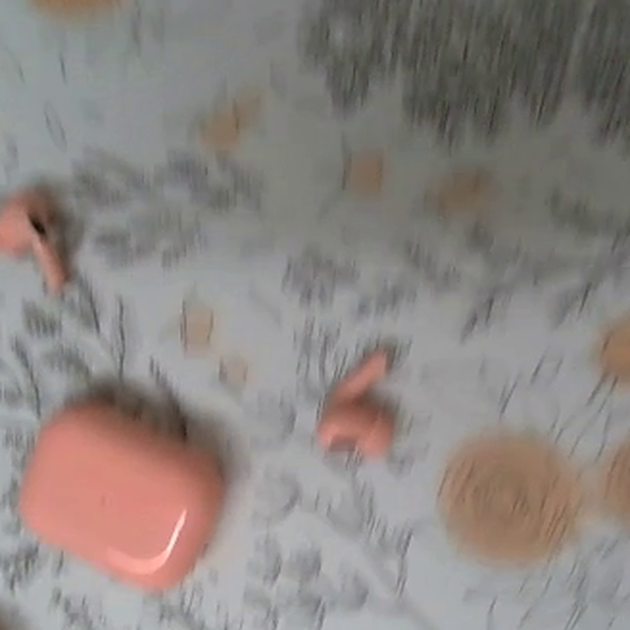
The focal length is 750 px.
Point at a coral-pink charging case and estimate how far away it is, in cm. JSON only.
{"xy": [118, 494], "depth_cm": 21.6}
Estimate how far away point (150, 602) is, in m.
0.237
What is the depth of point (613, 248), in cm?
21.4
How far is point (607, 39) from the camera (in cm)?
21.4
